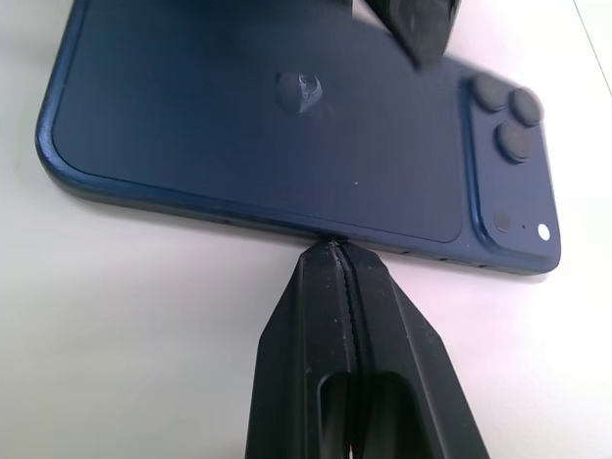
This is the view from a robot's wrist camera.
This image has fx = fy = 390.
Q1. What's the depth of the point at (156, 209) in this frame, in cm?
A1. 9.3 cm from the camera.

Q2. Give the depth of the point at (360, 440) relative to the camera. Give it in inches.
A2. 2.4 in from the camera.

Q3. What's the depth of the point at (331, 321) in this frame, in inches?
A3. Roughly 2.5 in from the viewpoint.

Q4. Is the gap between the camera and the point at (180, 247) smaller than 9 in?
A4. yes

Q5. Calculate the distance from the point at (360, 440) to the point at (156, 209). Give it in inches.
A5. About 2.6 in, straight-line.

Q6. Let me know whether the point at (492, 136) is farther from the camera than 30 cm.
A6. no

